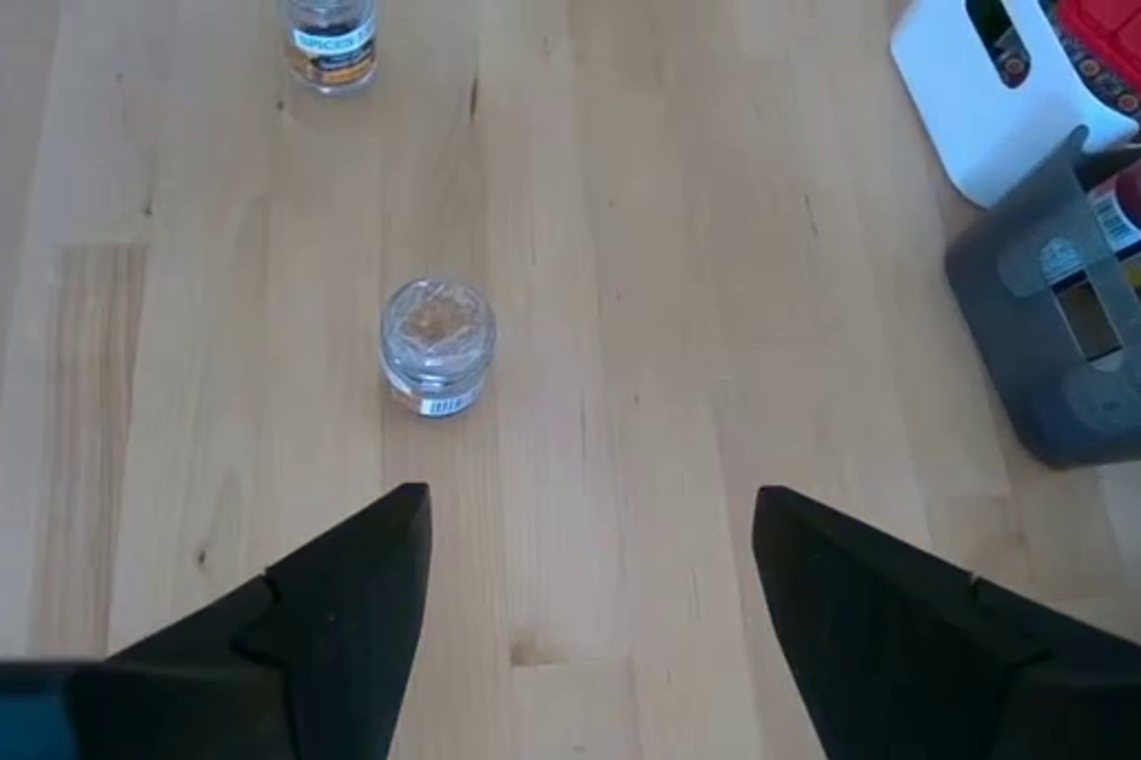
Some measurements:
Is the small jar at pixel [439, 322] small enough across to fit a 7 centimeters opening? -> yes
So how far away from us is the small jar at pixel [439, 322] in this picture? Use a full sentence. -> The camera sees the small jar at pixel [439, 322] at a depth of 24.5 centimeters.
